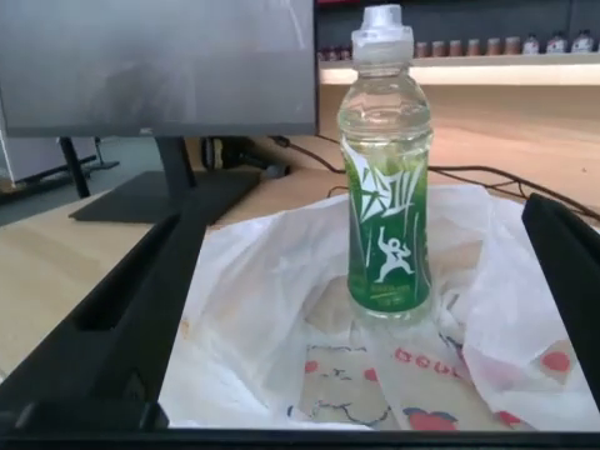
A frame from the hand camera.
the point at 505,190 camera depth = 48.6 cm.
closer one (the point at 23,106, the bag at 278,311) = The bag at 278,311.
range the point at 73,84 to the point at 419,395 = 64.7 cm.
